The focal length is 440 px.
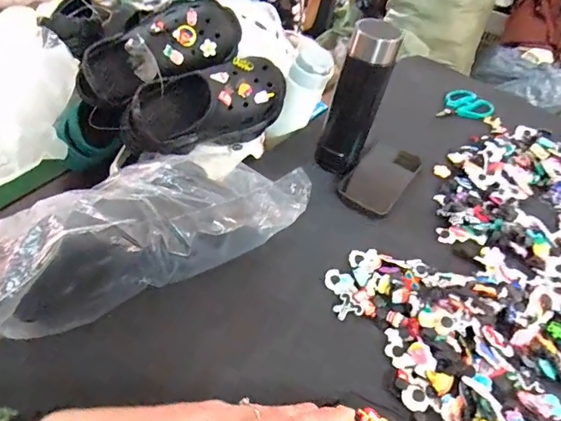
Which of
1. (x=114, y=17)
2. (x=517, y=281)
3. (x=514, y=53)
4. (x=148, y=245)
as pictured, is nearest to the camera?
(x=148, y=245)

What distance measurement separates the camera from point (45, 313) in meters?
0.380

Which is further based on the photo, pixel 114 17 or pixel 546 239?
pixel 114 17

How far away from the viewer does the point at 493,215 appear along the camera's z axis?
2.025ft

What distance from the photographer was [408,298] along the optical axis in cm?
50.8

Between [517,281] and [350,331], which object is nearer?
[350,331]

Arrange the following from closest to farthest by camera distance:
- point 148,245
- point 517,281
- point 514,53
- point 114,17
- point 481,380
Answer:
point 148,245
point 481,380
point 517,281
point 114,17
point 514,53

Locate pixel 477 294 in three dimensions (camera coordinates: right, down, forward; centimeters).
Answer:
(21.5, 9.2, 50.3)

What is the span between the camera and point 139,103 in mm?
571

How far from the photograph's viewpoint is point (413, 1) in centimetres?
206.8

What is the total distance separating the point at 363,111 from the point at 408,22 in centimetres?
173.2

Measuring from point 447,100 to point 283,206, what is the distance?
1.637 feet

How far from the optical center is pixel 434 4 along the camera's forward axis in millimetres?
2068

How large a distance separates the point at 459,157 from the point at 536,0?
189.4cm

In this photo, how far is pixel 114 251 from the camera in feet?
1.243

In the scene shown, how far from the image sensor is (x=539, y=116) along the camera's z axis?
1.119 m

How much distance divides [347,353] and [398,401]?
0.063 meters

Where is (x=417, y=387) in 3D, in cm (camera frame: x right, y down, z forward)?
(13.1, 17.1, 43.9)

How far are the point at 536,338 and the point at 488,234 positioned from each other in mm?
151

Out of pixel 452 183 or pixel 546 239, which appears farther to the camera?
pixel 452 183

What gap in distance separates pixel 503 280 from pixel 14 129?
2.164ft

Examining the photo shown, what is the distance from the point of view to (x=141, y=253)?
39.2 centimetres

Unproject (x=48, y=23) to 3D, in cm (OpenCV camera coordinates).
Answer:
(-36.2, -29.3, 64.7)
